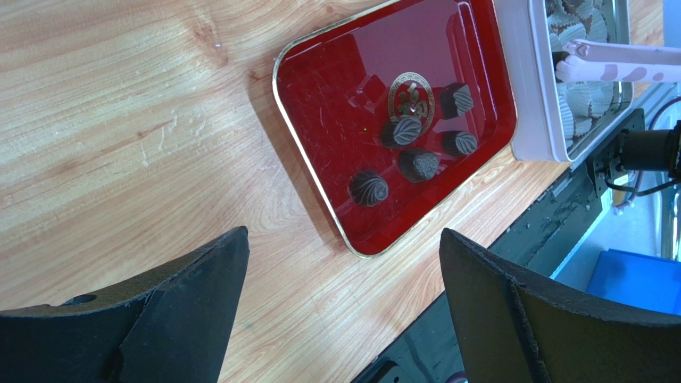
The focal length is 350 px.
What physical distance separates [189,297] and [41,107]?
149 millimetres

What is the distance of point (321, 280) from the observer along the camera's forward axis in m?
0.270

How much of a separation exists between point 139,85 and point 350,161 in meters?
0.146

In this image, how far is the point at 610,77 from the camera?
0.317m

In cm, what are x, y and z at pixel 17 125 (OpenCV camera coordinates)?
(-15.6, -3.3, 16.3)

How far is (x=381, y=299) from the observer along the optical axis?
30.8 cm

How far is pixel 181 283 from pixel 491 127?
13.71 inches

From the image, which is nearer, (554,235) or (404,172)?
(404,172)

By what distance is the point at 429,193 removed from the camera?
31.7cm

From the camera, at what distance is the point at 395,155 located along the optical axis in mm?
295

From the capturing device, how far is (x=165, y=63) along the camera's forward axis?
194 mm

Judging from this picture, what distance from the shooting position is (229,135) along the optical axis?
0.717ft

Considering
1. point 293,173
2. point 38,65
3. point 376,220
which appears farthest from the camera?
point 376,220

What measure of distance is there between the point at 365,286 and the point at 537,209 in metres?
0.273

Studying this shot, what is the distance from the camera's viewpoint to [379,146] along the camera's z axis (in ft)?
0.931

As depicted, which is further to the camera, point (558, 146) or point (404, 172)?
point (558, 146)

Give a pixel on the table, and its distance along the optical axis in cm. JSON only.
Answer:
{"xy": [120, 119], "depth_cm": 18.6}

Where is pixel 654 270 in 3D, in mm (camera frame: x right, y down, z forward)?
(445, 109, 493)
